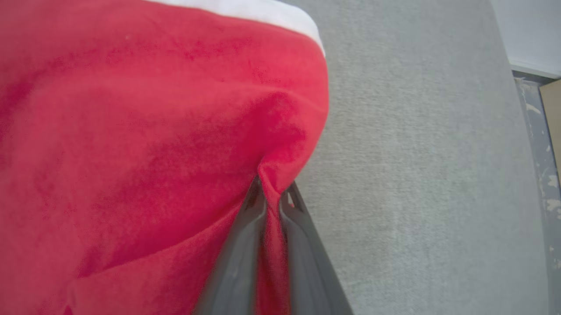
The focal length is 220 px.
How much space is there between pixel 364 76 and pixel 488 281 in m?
0.160

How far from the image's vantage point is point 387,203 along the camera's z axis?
12.6 centimetres

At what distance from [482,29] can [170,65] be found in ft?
0.787

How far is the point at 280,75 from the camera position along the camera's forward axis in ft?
0.364

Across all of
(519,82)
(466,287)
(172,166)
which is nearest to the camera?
(172,166)

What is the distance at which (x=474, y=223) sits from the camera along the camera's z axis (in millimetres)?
138

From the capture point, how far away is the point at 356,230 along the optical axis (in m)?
0.121

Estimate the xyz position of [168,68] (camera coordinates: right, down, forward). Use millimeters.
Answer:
(-57, -54, 108)

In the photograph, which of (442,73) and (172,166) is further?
(442,73)

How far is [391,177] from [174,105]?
0.125 meters

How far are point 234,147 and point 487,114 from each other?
0.603ft

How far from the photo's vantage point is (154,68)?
0.106m

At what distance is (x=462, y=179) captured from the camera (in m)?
0.139

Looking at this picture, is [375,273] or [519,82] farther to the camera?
[519,82]

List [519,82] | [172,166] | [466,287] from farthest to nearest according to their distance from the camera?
[519,82] > [466,287] > [172,166]

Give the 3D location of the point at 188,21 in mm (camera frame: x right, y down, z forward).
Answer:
(-47, -78, 107)

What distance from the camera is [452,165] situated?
0.454ft

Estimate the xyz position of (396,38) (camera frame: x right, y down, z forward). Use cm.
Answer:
(7.8, -9.1, 14.2)

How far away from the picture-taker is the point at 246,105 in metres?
0.103

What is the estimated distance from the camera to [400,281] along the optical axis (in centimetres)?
12.4

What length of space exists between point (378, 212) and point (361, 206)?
1.2cm

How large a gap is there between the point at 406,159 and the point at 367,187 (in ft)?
0.107

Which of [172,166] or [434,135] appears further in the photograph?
[434,135]
